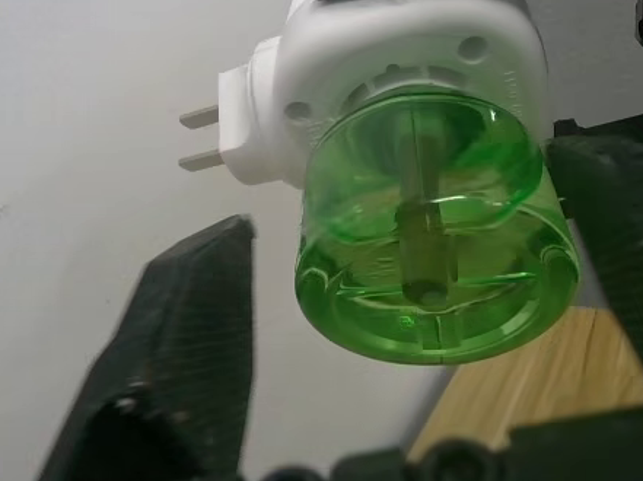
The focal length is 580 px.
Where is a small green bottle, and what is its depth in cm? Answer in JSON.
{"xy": [438, 254], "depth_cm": 9.6}
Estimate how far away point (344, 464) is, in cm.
6.1
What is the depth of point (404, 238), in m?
0.10
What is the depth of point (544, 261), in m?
0.10
